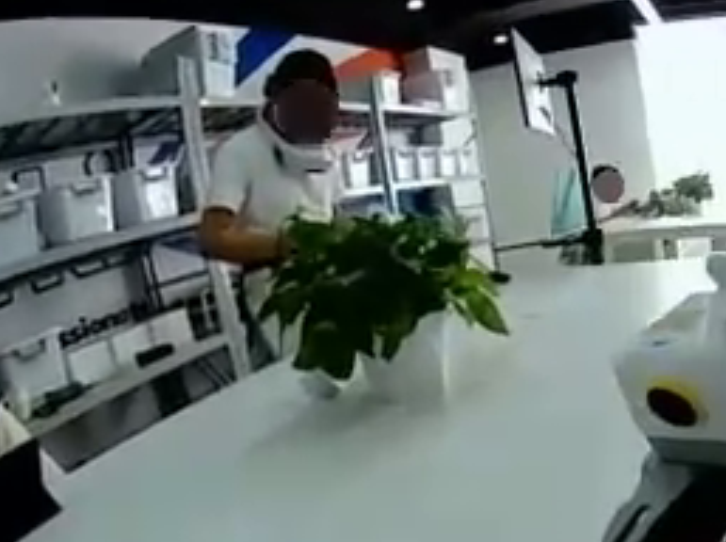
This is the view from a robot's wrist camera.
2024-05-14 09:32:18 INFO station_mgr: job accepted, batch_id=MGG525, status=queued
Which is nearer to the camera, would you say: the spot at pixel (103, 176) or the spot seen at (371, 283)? The spot seen at (371, 283).
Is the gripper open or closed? I can't tell, because the gripper's jaws aren't clearly visible in this view.
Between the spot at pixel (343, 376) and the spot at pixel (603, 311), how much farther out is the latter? 1.0 ft.
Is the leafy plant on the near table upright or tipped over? The plant is standing upright in its white pot.
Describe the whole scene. A person in a white short-sleeved top and dark headwear stands behind a white table with a leafy green plant on it. Behind them are metal shelves holding pale bins and boxes. To the right, a screen is mounted on a black stand, and another person is near a table with more greenery.
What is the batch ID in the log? MGG525
